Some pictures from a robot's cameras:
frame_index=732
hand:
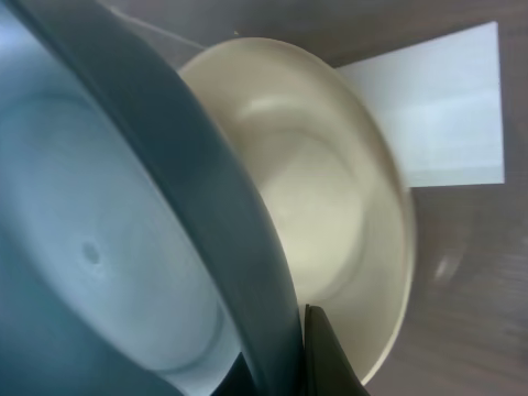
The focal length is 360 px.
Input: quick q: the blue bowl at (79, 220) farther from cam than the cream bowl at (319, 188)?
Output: No.
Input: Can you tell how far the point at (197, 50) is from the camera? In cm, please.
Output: Approx. 29 cm.
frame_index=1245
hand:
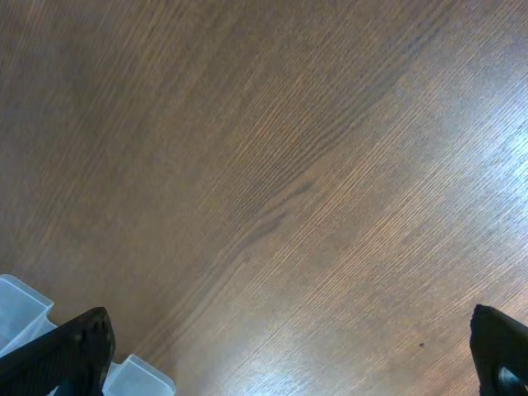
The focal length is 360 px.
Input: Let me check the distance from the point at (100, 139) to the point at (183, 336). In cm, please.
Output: Approx. 22 cm.
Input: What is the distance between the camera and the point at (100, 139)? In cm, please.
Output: Approx. 34 cm.
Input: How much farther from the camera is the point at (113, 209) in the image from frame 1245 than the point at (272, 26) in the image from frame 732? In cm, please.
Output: 12 cm.
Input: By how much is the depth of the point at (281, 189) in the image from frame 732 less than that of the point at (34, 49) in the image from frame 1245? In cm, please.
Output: 9 cm.
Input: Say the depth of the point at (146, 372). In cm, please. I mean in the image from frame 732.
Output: Approx. 15 cm.
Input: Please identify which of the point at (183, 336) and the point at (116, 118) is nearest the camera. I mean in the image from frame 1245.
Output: The point at (116, 118).
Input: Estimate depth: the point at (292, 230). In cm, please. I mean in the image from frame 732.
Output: Approx. 24 cm.
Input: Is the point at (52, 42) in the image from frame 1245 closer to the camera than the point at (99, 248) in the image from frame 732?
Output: No.
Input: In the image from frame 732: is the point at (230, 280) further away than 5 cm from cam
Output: Yes.
